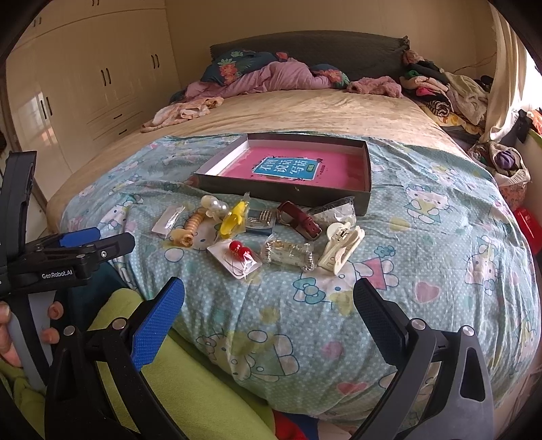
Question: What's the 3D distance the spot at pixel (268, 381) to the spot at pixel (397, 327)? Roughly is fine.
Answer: 19 cm

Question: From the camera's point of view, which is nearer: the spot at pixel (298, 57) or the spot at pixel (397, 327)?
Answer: the spot at pixel (397, 327)

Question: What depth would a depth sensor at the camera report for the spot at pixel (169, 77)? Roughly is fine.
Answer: 214 cm

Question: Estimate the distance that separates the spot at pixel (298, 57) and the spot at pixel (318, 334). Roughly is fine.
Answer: 224 cm

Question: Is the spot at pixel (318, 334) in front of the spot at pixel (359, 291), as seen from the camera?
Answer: nope

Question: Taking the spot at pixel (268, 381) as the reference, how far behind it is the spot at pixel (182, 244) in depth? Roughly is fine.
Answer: 11 cm

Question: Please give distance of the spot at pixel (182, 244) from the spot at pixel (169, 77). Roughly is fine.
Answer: 305 cm

